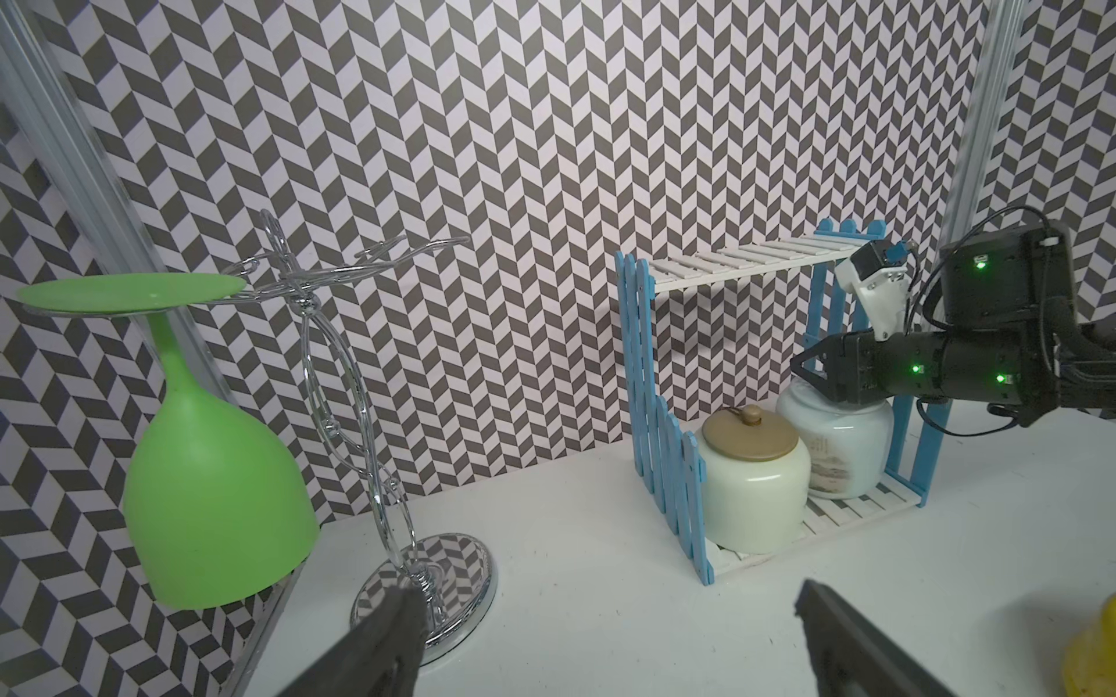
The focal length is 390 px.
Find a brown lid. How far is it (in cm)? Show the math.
Position in the image: (753, 434)
Endpoints: (750, 404), (750, 460)
Apparent size = 460 − 404 = 56 px
True size ≈ 5.8 cm
Distance = focal length × true size ÷ apparent size = 390 × 5.8 ÷ 56 = 40.4 cm
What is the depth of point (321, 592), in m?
0.444
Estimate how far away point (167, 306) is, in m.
0.198
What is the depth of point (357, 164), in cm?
44.8
